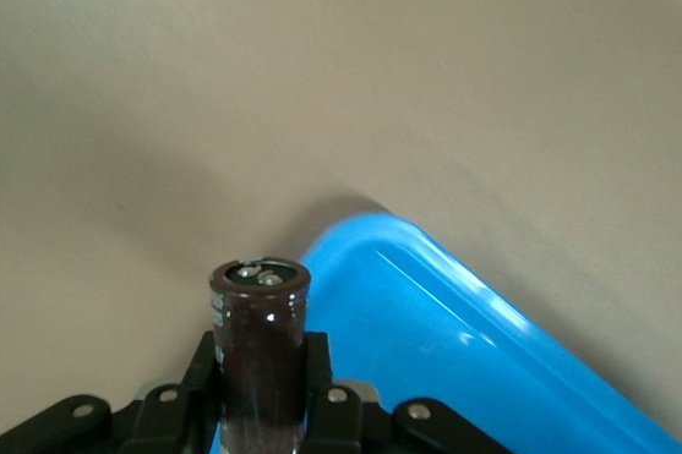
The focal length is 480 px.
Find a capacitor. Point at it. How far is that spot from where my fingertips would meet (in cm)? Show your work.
Where the fingertips would meet: pixel (264, 376), depth ≈ 16.4 cm
Capacitor: pixel (262, 368), depth ≈ 13.3 cm
Ahead = object depth - fingertip depth = 13.3 - 16.4 = -3.1 cm
Right of the fingertips ≈ 0.1 cm
Down from the fingertips ≈ -1.4 cm
Distance = sqrt(ahead^2 + right^2 + down^2) = sqrt((-3.1)^2 + 0.1^2 + (-1.4)^2) = 3.4 cm
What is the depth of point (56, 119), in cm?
25.8
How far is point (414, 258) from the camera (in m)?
0.238
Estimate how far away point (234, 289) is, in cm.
13.2
